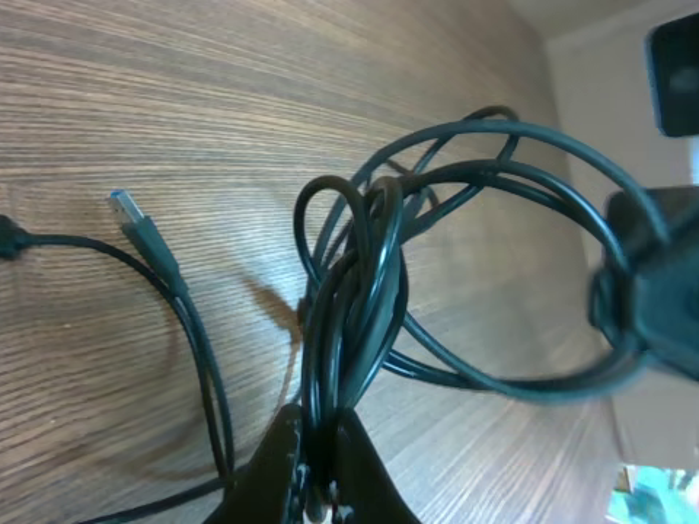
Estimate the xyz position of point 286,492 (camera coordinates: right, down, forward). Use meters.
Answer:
(-0.008, 0.030, 0.061)

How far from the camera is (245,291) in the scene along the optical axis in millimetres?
230

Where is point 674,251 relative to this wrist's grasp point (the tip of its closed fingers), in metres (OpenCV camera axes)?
(0.094, -0.037, 0.036)

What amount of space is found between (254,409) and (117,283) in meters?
0.089

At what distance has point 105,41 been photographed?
19.0 centimetres

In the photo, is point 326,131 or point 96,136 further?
point 326,131

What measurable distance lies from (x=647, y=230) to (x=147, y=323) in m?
0.177

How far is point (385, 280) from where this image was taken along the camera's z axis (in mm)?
106

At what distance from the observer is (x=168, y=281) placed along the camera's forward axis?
0.197 m

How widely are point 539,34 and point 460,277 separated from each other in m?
0.610

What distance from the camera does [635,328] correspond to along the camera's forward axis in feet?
0.417

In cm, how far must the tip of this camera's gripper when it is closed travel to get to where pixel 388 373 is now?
22.9

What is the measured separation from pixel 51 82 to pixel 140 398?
0.125 metres

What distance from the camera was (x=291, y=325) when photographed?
0.253 metres

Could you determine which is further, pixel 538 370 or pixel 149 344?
pixel 538 370

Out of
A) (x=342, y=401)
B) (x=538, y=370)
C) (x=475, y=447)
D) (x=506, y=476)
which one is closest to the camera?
(x=342, y=401)

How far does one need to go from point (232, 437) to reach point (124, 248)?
0.317ft

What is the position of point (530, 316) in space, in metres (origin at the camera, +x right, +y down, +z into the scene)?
(0.214, 0.065, 0.573)

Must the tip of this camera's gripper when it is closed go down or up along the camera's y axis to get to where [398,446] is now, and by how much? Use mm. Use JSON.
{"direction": "down", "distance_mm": 88}

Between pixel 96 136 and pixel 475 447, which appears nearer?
pixel 96 136

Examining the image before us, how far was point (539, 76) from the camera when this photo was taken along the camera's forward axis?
79.7 cm

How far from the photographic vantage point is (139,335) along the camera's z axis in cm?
18.3

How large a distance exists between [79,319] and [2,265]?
31 mm

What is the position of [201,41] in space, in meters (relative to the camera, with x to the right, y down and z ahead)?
(-0.074, -0.110, 0.232)

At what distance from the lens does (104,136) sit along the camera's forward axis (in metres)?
0.184

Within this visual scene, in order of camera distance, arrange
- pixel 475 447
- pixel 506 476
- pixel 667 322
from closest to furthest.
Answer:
1. pixel 667 322
2. pixel 475 447
3. pixel 506 476

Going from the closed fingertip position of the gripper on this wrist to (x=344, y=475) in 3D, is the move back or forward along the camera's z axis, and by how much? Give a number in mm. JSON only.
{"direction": "back", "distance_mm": 29}
